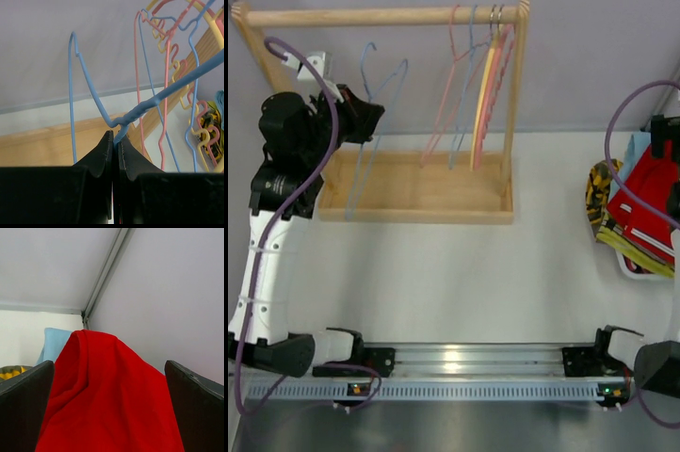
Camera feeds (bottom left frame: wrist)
- left or right from the fingertips to the light blue trousers seen at column 54, row 342: left
- fingertip-to-red trousers seen at column 105, row 409 distance (m): 0.121
- camera-to-light blue trousers seen at column 54, row 342 distance (m): 0.315
